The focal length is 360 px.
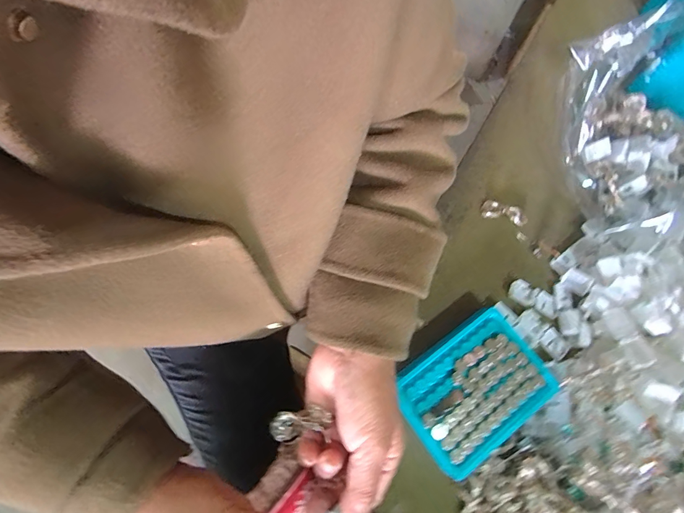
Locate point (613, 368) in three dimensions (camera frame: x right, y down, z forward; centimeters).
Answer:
(24.9, 10.3, 32.5)

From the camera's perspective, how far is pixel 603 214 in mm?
400

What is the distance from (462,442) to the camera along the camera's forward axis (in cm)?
31.0

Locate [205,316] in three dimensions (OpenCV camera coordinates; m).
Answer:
(-0.088, 0.039, 0.229)

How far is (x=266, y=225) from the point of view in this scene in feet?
0.743

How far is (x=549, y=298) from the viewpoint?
375 mm

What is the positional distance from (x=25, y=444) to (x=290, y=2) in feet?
0.955

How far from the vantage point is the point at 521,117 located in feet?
1.454

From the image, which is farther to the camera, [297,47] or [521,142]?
[521,142]

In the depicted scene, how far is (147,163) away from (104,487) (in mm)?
207

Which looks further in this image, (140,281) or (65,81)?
(140,281)

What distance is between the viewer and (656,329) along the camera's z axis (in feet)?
1.036

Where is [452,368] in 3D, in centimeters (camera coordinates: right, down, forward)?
(10.3, 10.4, 33.1)

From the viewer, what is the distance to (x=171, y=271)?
0.675ft

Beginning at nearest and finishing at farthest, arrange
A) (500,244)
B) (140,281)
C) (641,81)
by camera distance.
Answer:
1. (140,281)
2. (500,244)
3. (641,81)

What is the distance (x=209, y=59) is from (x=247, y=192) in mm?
75

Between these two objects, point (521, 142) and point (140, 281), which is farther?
point (521, 142)

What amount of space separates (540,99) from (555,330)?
29.0 centimetres

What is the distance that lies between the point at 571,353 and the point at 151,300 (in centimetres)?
38.8

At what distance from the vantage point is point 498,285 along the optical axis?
1.272 feet

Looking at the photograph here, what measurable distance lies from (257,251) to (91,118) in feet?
0.406

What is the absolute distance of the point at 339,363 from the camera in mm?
244

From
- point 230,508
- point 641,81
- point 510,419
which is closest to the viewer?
point 230,508
